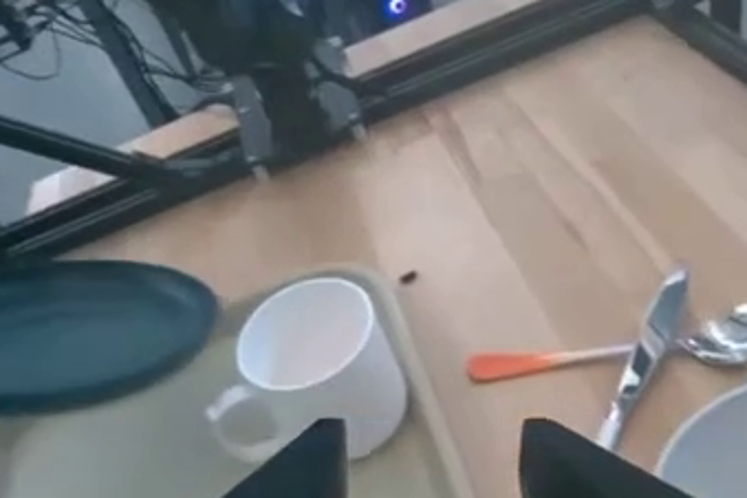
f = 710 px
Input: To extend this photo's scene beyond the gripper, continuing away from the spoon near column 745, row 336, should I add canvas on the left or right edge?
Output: left
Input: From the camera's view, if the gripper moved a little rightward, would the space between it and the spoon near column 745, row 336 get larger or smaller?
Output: smaller
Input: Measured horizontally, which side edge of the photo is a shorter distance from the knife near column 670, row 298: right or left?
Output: right
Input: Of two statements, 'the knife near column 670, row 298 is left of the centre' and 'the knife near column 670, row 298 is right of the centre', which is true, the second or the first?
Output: the second
